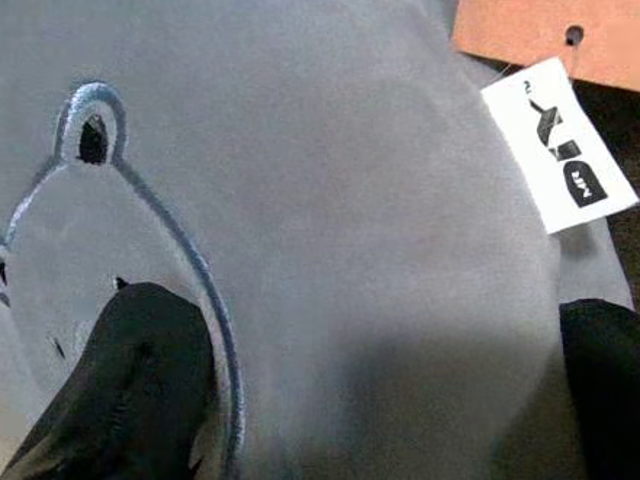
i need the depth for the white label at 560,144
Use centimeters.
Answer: 9.0 cm
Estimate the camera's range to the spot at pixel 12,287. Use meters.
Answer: 0.128 m
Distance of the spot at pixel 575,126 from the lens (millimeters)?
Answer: 90 mm
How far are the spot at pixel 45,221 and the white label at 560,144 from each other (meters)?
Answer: 0.095 m
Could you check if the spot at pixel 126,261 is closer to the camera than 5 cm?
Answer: No
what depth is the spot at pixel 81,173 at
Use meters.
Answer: 0.106 m
